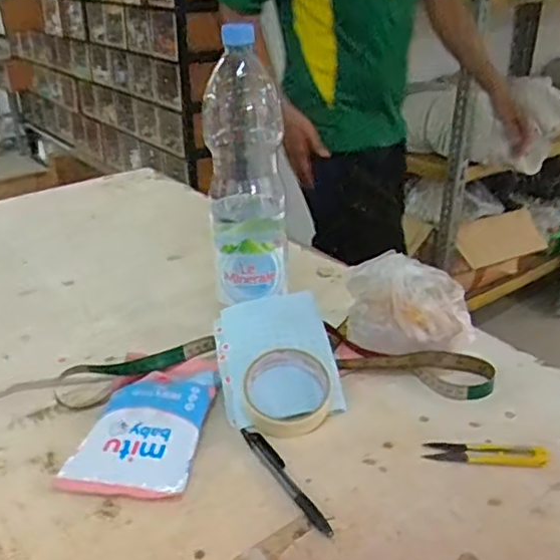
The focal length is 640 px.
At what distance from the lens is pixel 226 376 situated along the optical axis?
64.6cm

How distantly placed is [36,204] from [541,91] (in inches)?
60.07

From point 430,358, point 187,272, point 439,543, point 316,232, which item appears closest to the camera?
point 439,543

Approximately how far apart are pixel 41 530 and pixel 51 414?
147 mm

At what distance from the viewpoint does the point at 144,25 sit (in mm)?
2350

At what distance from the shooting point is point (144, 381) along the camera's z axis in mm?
636

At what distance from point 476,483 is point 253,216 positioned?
0.355 metres

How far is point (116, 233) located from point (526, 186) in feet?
4.569

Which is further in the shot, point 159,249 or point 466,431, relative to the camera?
point 159,249

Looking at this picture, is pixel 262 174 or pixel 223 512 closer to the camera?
pixel 223 512

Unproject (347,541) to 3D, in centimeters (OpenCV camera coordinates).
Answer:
(5.1, 19.8, 48.3)

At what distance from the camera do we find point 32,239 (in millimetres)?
1033

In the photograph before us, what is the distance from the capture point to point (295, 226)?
1.528 m

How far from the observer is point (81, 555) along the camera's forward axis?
1.565ft

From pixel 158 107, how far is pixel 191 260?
5.488 feet

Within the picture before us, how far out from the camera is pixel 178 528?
1.640ft

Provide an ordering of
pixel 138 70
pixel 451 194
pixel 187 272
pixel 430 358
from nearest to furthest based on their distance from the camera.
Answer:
pixel 430 358 < pixel 187 272 < pixel 451 194 < pixel 138 70

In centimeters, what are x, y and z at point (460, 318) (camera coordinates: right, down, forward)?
(19.1, 4.1, 67.3)

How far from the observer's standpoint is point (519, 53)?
2576 mm

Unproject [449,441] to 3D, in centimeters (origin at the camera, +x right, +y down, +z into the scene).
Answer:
(15.4, 14.6, 57.8)

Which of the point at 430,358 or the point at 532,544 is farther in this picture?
the point at 430,358

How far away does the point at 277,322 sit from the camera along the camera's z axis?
0.697 meters

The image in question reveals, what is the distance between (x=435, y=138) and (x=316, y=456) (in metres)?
1.386
